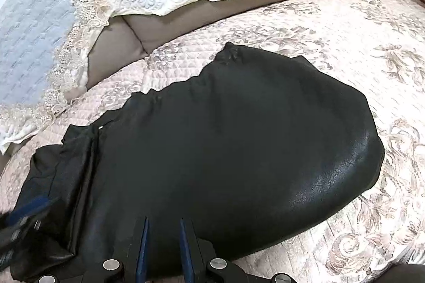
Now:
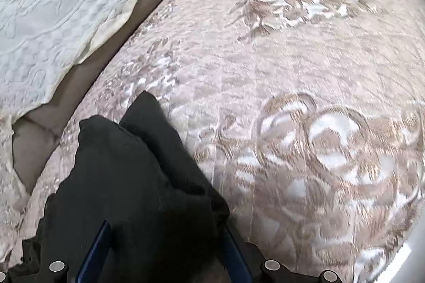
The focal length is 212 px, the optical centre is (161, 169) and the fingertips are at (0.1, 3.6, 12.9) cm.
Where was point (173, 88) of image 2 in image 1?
[326, 69]
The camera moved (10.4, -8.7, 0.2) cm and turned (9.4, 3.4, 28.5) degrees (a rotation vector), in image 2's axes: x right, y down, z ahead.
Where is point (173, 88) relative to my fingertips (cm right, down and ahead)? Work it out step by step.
In image 1: (326, 69)
Lens distortion: too large to triangulate
Depth ≈ 21.2 cm
Right of the camera ≈ 1.2 cm
Down from the camera ≈ -8.6 cm
Offset = (right, down, depth) - fingertips = (1.2, -8.6, 21.2) - (0.1, 3.6, 12.9) = (1.1, -12.2, 8.3) cm
Is that point where the fingertips would close? no
